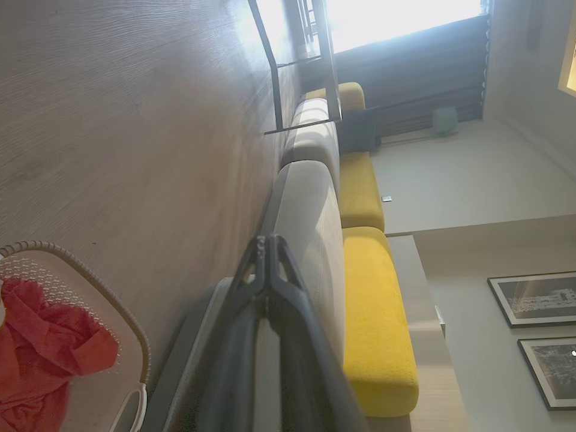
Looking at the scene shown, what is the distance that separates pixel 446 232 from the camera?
106.91 inches

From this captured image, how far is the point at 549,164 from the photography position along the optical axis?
10.328 feet

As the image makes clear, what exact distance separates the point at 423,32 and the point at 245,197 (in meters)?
3.438

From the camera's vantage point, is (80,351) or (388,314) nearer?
(80,351)

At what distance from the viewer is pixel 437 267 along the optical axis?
277.3 centimetres

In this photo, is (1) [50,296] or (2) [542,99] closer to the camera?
(1) [50,296]

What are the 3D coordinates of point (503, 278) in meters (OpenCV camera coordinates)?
(1.834, 0.533, 2.549)

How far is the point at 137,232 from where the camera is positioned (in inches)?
26.65

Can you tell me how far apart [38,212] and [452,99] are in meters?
4.442

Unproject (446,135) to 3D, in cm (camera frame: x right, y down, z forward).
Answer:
(211.8, -107.8, 395.1)

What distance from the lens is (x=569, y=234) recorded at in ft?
8.821

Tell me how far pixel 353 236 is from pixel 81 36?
1817mm

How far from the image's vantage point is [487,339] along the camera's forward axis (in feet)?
7.106

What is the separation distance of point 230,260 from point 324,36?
3.888ft

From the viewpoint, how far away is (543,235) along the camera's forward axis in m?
2.706

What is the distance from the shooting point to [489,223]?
2.644m

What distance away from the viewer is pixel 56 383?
388 millimetres

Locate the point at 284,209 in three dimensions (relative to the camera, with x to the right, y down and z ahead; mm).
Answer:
(-19, -34, 1469)

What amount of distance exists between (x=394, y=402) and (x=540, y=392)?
1036mm

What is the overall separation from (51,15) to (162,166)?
395 mm

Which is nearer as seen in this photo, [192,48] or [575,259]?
[192,48]

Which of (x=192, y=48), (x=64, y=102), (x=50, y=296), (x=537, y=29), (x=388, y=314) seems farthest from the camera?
(x=537, y=29)

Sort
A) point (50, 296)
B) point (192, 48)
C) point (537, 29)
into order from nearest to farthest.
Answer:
1. point (50, 296)
2. point (192, 48)
3. point (537, 29)
